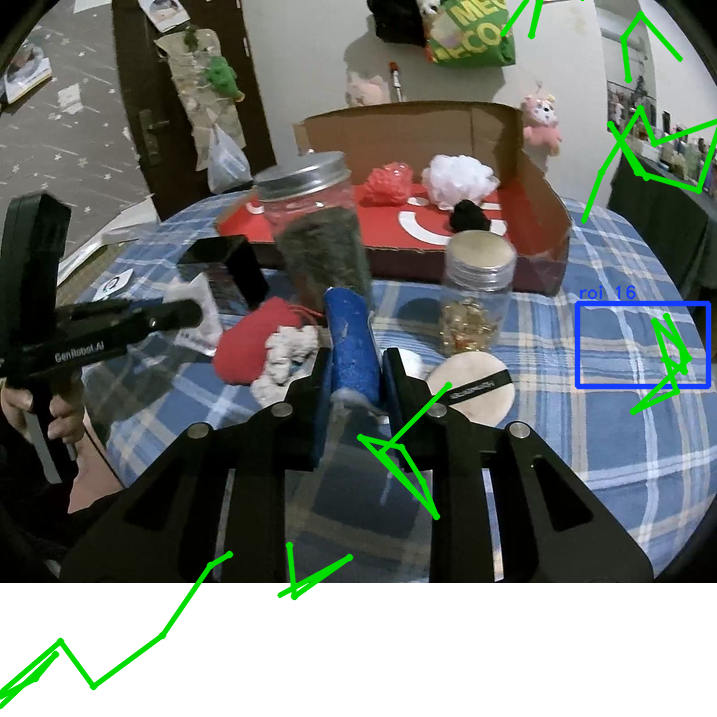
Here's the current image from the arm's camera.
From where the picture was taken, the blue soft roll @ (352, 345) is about 11.6 centimetres away.
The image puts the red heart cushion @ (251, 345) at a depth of 17.8 centimetres.
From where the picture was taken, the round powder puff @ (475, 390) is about 13.8 centimetres away.
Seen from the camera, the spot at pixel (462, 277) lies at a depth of 13.5 centimetres.
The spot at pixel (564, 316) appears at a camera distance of 17.5 centimetres.
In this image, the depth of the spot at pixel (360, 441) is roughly 14.1 centimetres.
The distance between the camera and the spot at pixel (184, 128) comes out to 91.6 centimetres.
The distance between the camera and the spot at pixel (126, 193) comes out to 72.4 centimetres.
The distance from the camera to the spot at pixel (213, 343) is 18.4 centimetres.
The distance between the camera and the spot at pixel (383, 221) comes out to 33.3 centimetres.
